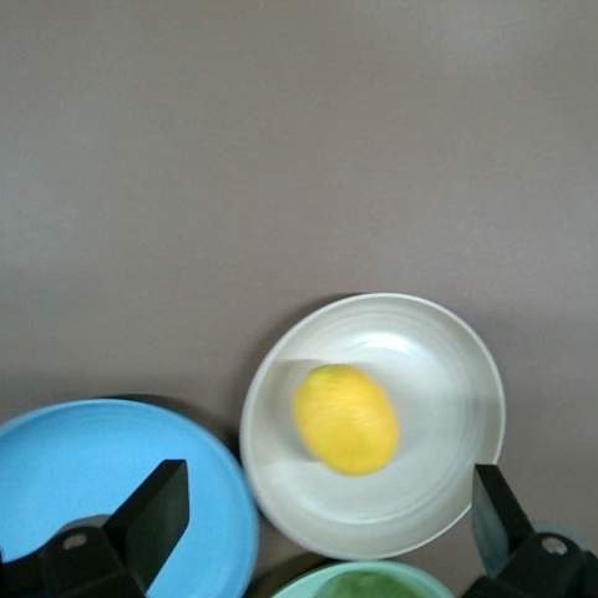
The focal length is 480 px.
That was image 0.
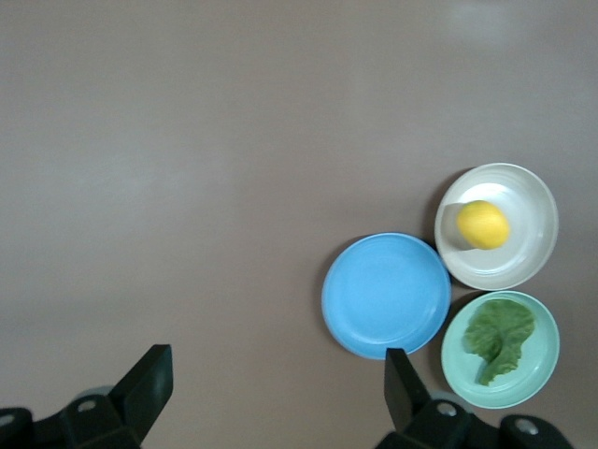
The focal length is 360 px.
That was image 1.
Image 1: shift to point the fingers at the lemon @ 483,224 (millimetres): 264 to the right; 37 up
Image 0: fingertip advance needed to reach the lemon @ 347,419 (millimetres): 139
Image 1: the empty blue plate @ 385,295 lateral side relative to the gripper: right
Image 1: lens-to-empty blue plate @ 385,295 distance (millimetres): 562
